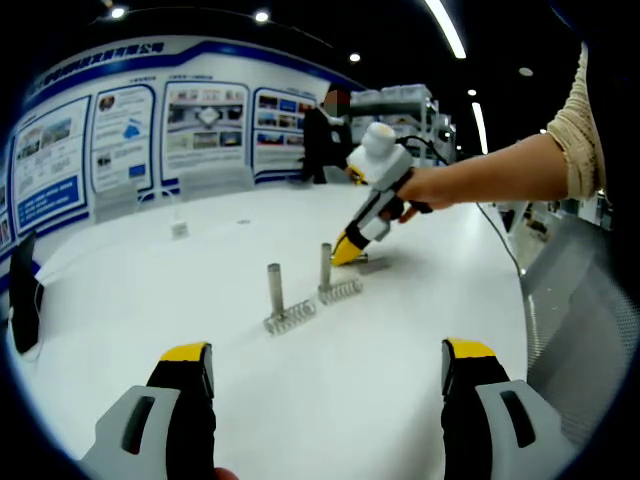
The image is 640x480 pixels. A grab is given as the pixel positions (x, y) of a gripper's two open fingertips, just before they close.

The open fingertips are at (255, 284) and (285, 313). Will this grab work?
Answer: Yes

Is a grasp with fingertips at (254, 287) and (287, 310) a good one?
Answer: Yes

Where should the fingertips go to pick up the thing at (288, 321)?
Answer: [[256, 308], [302, 288]]

